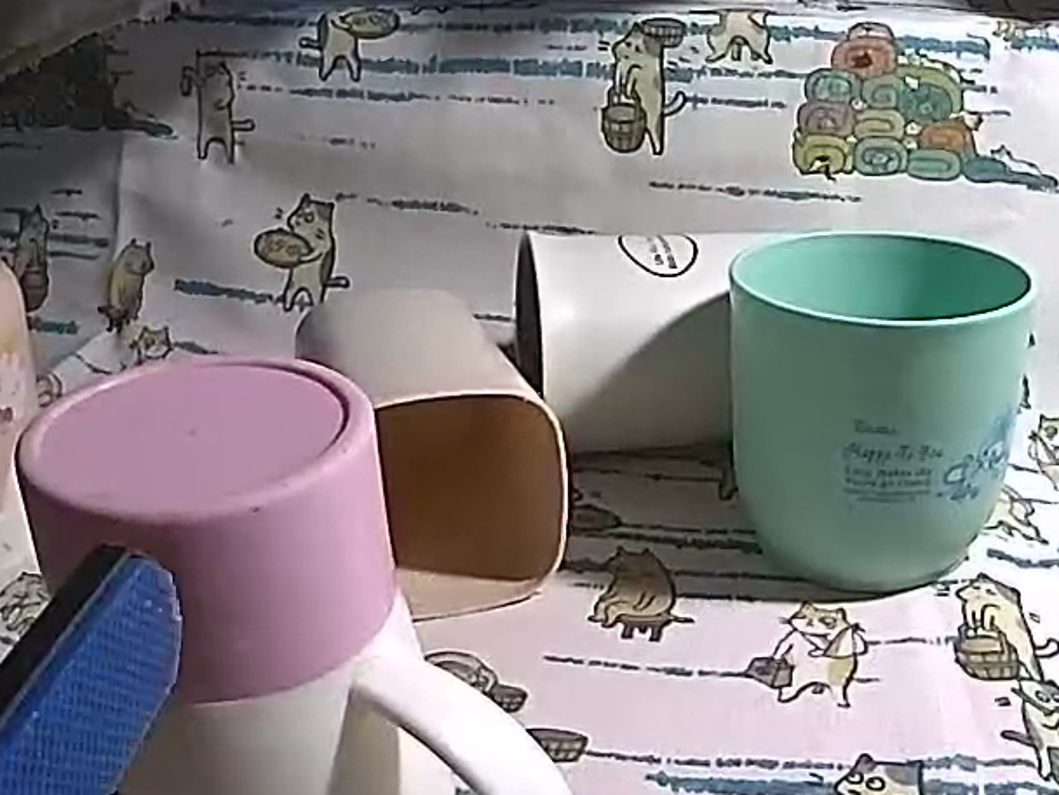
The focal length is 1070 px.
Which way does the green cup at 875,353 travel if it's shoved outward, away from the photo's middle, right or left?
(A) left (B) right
(B)
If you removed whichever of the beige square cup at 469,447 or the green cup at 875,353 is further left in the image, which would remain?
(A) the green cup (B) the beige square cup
(A)
